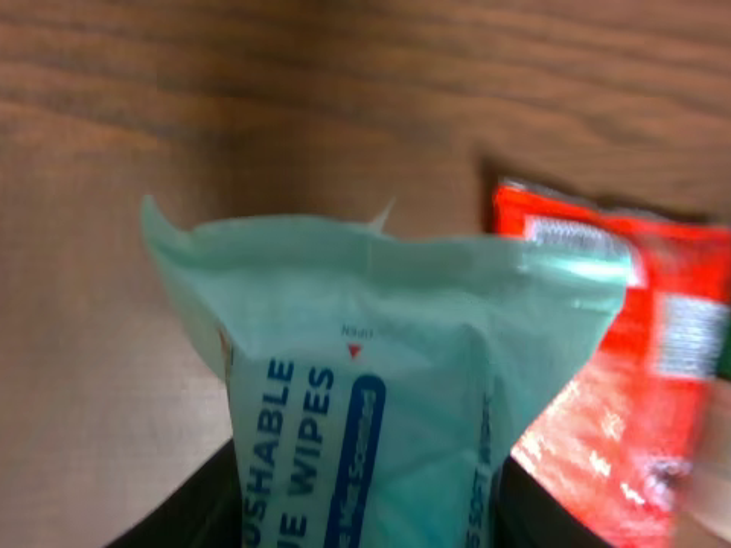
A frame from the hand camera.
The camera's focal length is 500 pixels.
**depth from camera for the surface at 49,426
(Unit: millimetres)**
Looking through the camera, the surface at 49,426 is about 186 mm away.

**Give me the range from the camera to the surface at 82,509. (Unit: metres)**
The camera sees the surface at 82,509 at a depth of 0.191 m.

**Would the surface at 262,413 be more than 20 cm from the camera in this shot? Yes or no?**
no

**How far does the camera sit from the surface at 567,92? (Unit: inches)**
In this image, the depth of the surface at 567,92 is roughly 8.1 in.

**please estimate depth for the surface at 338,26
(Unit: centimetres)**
The z-distance from the camera to the surface at 338,26 is 18.9 cm.

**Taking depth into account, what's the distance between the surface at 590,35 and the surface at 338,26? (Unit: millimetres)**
The surface at 338,26 lies at a distance from the surface at 590,35 of about 105 mm.

